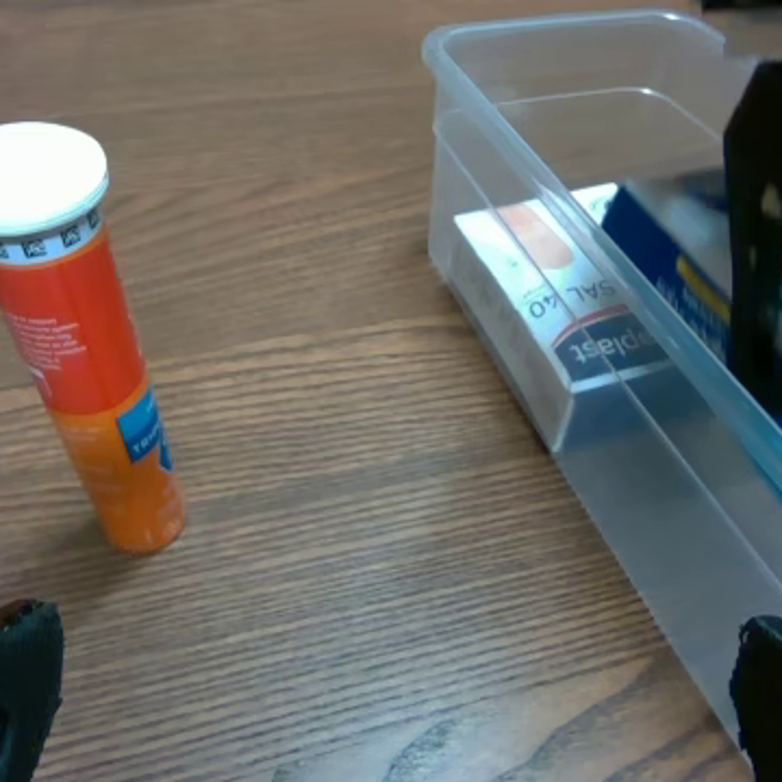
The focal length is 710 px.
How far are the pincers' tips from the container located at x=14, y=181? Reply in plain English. It's 110 mm.
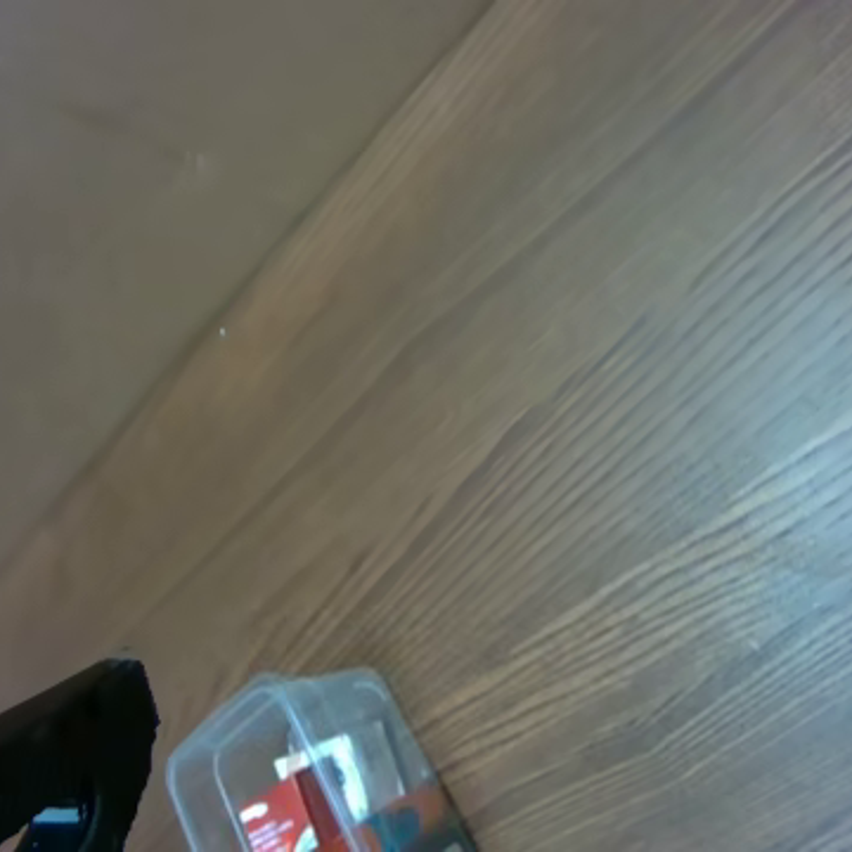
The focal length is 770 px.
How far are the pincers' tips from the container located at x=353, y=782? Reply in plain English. It's 425 mm.
